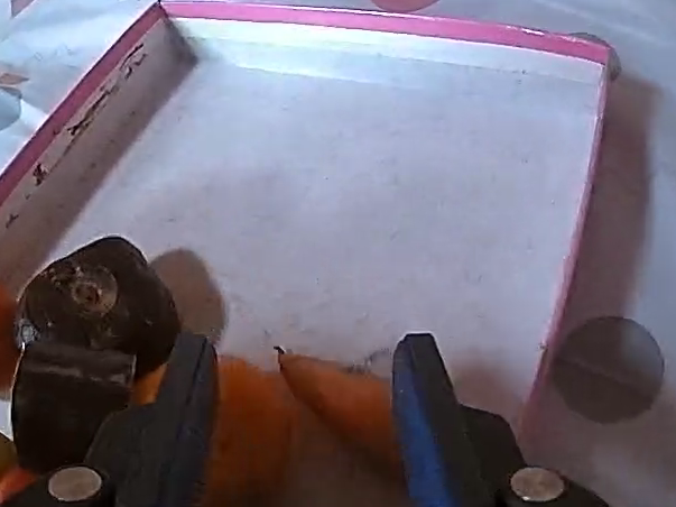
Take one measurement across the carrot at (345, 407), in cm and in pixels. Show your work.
Physical span ≈ 1.7 cm
Edge pixels: (329, 429), (373, 373)
Apparent span = √((373 − 329)² + (429 − 373)²) = 71 px
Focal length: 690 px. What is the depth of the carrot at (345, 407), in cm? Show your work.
Depth = focal length × physical span / apparent span = 690 × 1.7 / 71 = 16.5 cm
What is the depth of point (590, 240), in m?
0.193
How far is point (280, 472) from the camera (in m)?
0.155
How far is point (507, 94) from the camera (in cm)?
23.0
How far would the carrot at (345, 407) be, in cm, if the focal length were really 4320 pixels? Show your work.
Depth = focal length × physical span / apparent span = 4320 × 1.7 / 71 = 103.4 cm
